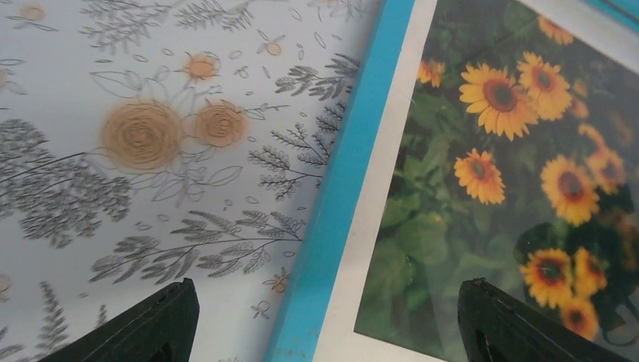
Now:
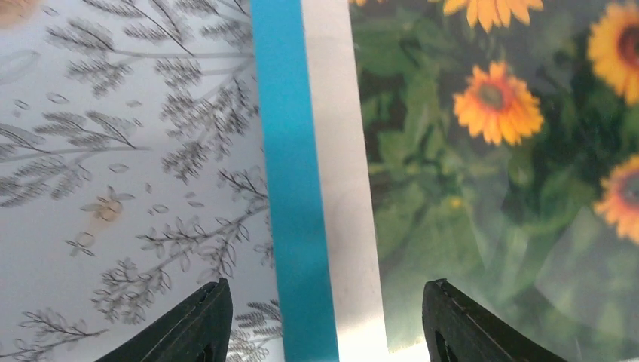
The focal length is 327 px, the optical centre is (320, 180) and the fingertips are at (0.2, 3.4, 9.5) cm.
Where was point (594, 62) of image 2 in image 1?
[543, 182]
